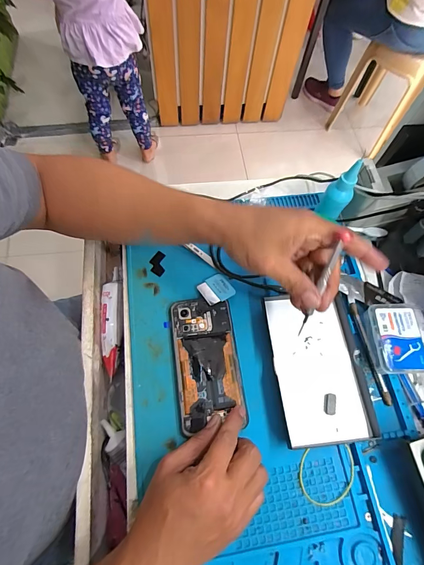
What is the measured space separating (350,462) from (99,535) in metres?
0.299

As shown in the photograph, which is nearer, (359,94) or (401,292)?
(401,292)

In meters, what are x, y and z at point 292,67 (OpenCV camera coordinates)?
(0.384, -1.021, 1.511)

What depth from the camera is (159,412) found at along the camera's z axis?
14.52 inches

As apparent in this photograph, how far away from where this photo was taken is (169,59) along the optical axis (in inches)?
58.21

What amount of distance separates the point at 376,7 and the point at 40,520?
163.5 cm

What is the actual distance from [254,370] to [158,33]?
1558 millimetres

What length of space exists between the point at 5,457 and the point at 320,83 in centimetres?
201.5

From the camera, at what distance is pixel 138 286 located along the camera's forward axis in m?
0.438

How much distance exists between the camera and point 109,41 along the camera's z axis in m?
1.030

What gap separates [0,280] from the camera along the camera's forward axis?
30.9 centimetres

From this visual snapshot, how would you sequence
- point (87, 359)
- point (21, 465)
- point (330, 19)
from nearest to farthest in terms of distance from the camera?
point (21, 465) → point (87, 359) → point (330, 19)

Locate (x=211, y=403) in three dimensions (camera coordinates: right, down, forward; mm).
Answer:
(0, 141, 369)

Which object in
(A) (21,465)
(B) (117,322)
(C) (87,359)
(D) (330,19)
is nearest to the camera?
(A) (21,465)

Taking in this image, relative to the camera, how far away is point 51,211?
38.3cm

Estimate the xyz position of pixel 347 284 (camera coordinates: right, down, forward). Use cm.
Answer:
(18.3, 0.3, 43.0)

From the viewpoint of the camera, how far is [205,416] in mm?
363

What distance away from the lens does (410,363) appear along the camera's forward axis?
1.195ft

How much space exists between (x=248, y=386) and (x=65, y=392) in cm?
21.0

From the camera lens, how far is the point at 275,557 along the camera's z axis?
1.046 ft

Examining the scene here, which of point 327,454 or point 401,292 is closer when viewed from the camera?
point 327,454

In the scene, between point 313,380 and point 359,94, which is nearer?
point 313,380

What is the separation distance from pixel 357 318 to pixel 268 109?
58.22 inches
